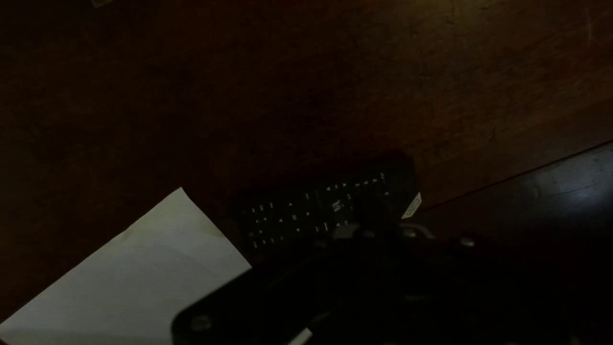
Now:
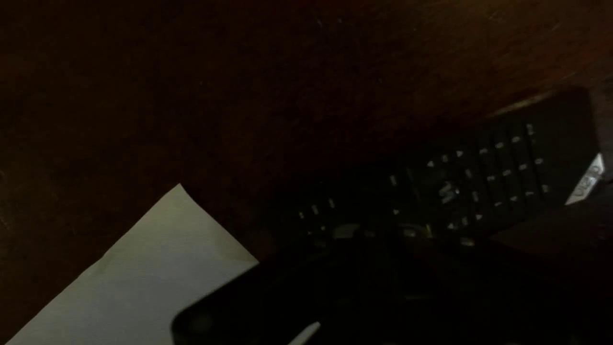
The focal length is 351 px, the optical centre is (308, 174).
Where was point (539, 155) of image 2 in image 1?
[387, 190]
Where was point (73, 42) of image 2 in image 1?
[124, 96]
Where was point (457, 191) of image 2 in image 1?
[342, 205]
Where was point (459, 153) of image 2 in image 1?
[344, 184]
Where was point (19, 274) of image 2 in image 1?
[67, 236]
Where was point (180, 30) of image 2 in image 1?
[191, 96]
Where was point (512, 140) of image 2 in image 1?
[373, 180]
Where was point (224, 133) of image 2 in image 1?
[212, 158]
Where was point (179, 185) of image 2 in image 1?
[180, 188]
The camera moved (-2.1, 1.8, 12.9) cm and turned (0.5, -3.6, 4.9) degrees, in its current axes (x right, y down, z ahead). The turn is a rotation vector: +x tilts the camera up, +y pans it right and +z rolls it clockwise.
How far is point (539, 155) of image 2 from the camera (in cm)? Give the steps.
Match in image 1: (387, 190)
Lens distortion: small
Corrected for the turn = (387, 190) rotated by (-0.5, 3.6, -4.9) degrees = (412, 185)
Parallax in x = 412 - 539 = -127 px
Pixels from centre = 412 - 308 = 104 px
Depth = (focal length * move right - pixels from centre * move ahead) / parallax = (351 * (-2.1) - 104 * 12.9) / (-127) = (-737.1 - 1341.6) / (-127) = -2078.7 / (-127) = 16.4 cm
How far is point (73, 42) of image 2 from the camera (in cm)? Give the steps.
Match in image 1: (124, 96)
Lens distortion: small
Corrected for the turn = (124, 96) rotated by (-0.5, 3.6, -4.9) degrees = (146, 116)
Parallax in y = 116 - 42 = 74 px
Pixels from centre = 116 - 174 = -58 px
Depth = (focal length * move down - pixels from centre * move ahead) / parallax = (351 * 1.8 - (-58) * 12.9) / 74 = (631.8 - (-748.2)) / 74 = 1380 / 74 = 18.6 cm
